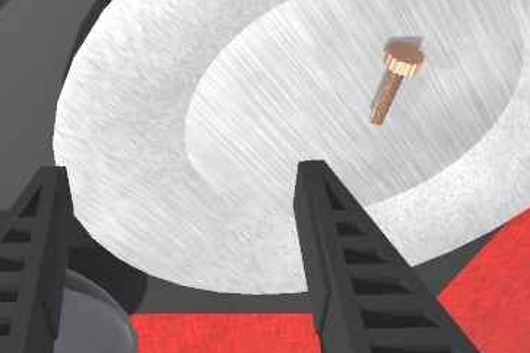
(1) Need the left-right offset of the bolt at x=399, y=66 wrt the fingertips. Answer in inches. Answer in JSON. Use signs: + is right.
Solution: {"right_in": 3.4}
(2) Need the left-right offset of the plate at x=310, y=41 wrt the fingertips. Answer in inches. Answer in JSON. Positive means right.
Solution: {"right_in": 2.1}
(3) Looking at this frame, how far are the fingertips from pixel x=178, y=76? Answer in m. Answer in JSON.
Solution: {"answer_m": 0.138}
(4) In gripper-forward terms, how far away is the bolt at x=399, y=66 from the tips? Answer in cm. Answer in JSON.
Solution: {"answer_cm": 12.2}
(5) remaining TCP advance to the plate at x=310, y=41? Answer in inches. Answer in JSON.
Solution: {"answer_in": 5.1}
